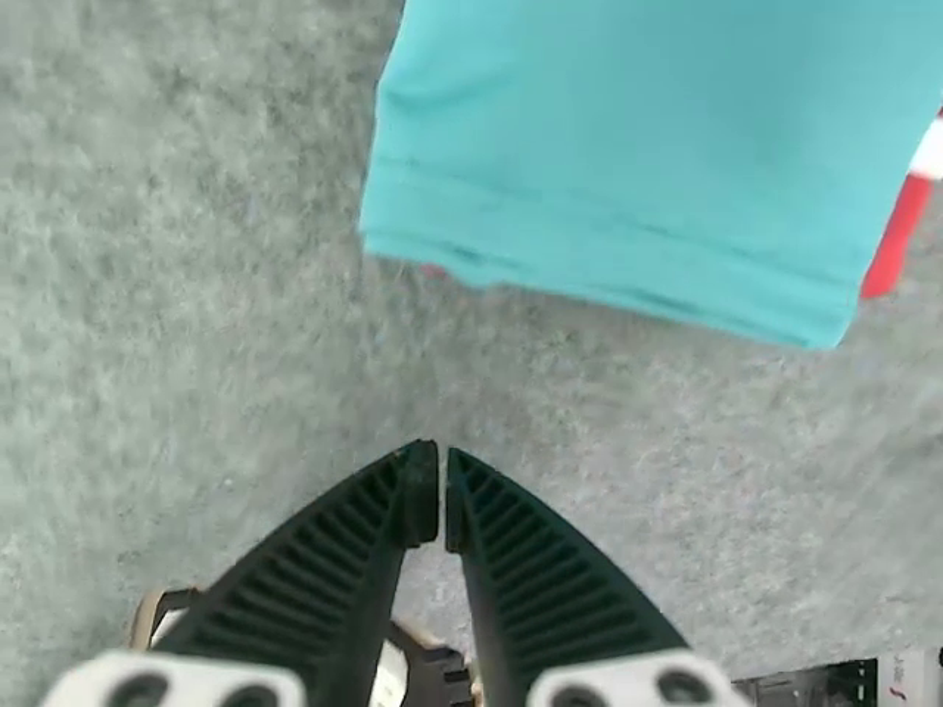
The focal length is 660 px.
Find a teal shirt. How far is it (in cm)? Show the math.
Location: (632, 149)
Opposite edges: (367, 174), (905, 174)
Apparent size = 905 - 367 = 538 px
Real size ~ 13.5 cm
Distance = focal length * real size / apparent size = 660 * 13.5 / 538 = 16.6 cm
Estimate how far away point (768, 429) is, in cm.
24.8
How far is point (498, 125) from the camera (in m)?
0.17
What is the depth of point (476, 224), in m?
0.17
